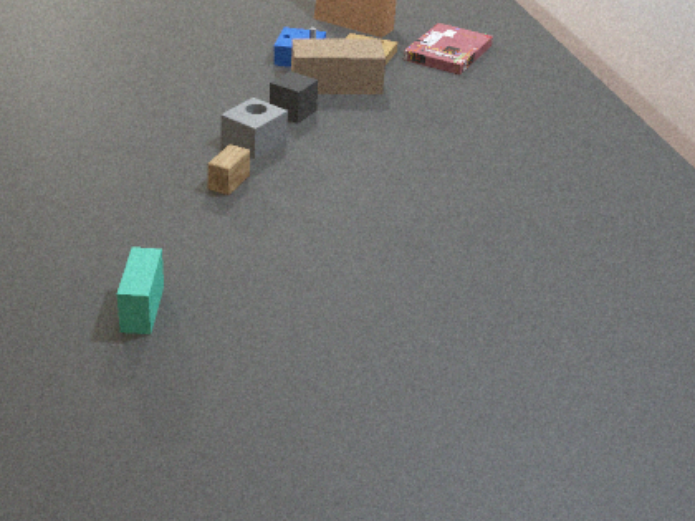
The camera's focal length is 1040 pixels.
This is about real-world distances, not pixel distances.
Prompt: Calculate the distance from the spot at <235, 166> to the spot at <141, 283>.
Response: 26.2 centimeters

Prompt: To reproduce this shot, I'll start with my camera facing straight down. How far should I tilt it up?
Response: 55°

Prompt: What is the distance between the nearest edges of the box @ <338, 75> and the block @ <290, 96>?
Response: 2.3 centimeters

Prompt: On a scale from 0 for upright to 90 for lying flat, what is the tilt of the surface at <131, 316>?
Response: 0°

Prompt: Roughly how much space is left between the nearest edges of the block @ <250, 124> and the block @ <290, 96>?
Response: 4.1 centimeters

